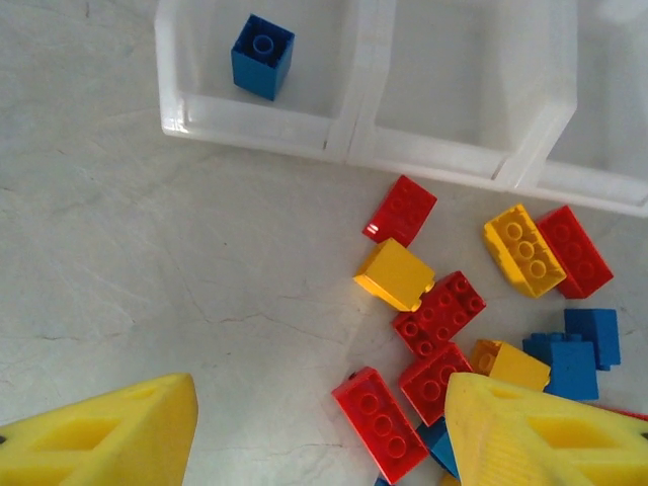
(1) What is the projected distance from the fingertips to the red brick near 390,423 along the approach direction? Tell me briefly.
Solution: 108 mm or so.
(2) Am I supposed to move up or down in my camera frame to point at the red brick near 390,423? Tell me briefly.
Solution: Should be down.
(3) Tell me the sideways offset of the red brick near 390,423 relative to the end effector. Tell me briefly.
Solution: Around 45 mm to the right.
